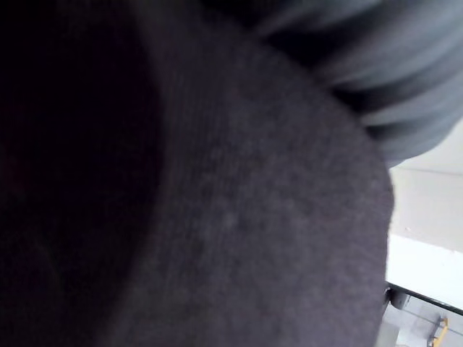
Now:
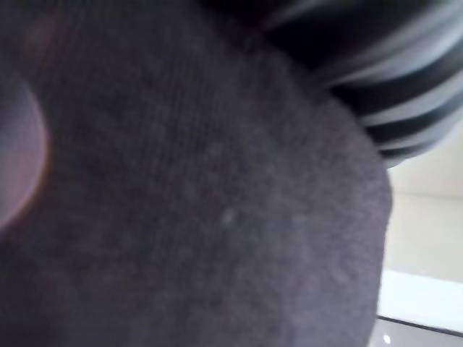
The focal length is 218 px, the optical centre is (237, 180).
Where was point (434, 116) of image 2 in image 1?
on the gripper
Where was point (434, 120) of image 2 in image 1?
on the gripper
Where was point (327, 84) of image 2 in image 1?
on the gripper
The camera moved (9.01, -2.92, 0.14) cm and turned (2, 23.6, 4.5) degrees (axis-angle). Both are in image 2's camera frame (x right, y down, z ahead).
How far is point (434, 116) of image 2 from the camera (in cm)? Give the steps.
In image 1: it moves with the camera, so can't triangulate
Depth by eye ≈ 6.4 cm
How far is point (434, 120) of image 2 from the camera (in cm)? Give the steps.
In image 1: it moves with the camera, so can't triangulate
Depth by eye ≈ 6.5 cm
